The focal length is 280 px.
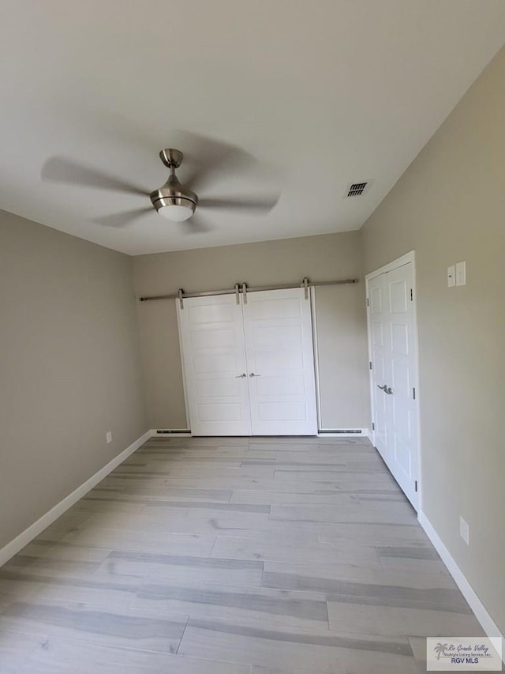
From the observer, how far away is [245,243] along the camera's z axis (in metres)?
3.64

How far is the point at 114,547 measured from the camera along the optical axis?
6.82 feet

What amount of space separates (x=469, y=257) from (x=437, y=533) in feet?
5.81

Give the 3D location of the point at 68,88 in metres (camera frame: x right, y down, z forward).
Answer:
(-0.76, -1.02, 1.16)

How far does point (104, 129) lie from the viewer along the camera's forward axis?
140 cm

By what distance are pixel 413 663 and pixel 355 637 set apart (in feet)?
0.82

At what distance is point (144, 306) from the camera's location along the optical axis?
12.9 ft

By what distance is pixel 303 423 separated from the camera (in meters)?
3.69

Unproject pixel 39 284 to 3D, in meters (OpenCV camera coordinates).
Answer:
(-1.87, -0.46, 2.48)

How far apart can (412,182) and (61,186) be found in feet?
7.87

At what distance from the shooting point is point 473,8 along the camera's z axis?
0.93 meters

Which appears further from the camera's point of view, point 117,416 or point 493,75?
point 117,416

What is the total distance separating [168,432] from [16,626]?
247 centimetres

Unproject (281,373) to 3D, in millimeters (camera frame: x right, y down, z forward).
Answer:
(377, 475, 3695)

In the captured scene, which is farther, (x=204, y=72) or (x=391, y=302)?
(x=391, y=302)

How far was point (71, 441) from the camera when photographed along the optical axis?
8.85 ft

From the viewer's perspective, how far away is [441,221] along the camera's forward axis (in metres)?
1.61

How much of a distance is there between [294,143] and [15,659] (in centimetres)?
307

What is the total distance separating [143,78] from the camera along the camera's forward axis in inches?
44.7

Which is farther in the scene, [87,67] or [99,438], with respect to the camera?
[99,438]

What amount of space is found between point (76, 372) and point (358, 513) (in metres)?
2.86

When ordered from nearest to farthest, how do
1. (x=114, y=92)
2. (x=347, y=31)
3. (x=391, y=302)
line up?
(x=347, y=31), (x=114, y=92), (x=391, y=302)

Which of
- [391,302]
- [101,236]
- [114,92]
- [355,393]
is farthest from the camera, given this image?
[355,393]
